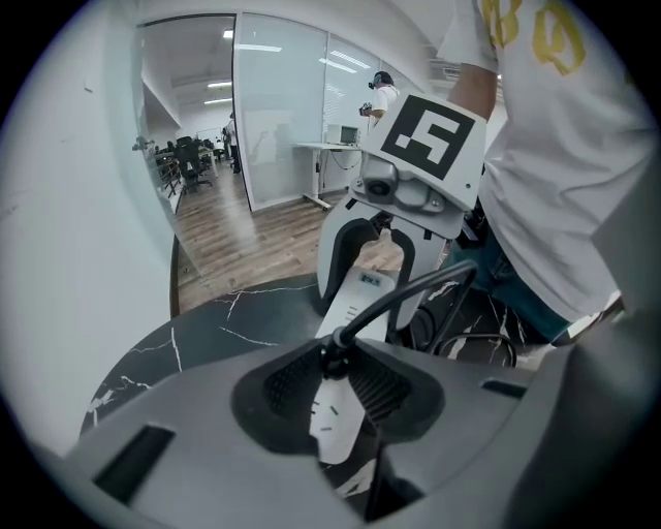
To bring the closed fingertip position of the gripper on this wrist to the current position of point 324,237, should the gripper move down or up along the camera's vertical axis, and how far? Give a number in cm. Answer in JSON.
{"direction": "up", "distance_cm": 8.1}

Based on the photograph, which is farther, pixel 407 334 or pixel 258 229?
pixel 258 229

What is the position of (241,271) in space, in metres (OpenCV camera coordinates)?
(-0.709, 0.052, 1.144)

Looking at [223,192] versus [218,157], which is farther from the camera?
[218,157]

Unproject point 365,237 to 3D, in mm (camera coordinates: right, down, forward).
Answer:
(39, -31, 170)

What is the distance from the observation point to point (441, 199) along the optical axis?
0.322ft

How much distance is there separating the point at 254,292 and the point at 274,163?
2006 millimetres

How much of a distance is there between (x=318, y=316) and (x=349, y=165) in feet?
8.57

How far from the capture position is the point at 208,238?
1397 mm

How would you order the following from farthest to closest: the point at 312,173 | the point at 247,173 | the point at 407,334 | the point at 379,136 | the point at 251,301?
the point at 312,173, the point at 247,173, the point at 251,301, the point at 407,334, the point at 379,136

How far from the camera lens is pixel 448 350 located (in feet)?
0.43

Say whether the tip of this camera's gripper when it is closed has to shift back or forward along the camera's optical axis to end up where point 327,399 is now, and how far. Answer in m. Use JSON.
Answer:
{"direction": "back", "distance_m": 0.023}

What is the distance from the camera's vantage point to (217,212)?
1.78 m

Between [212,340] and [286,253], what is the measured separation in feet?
4.05

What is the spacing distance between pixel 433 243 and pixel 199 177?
14.076ft

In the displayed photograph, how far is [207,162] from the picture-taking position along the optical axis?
263.1 centimetres

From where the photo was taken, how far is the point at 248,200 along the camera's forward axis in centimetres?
171.1

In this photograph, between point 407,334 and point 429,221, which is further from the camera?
point 407,334

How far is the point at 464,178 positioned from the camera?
2.88 inches

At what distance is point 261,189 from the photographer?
68.17 inches

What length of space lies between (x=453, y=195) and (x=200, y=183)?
4.04 meters

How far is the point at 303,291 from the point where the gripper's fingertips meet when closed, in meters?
0.09

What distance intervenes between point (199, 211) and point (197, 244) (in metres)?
0.92

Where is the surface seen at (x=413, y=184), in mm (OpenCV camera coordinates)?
(64, -62, 103)

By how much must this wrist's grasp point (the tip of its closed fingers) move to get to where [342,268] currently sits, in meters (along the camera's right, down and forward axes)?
(0.005, -0.050, 0.049)

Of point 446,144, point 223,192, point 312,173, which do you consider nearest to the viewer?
point 446,144

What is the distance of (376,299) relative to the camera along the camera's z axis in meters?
0.15
